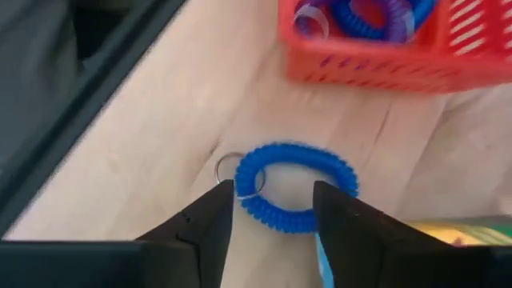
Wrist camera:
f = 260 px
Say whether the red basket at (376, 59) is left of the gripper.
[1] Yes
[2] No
2

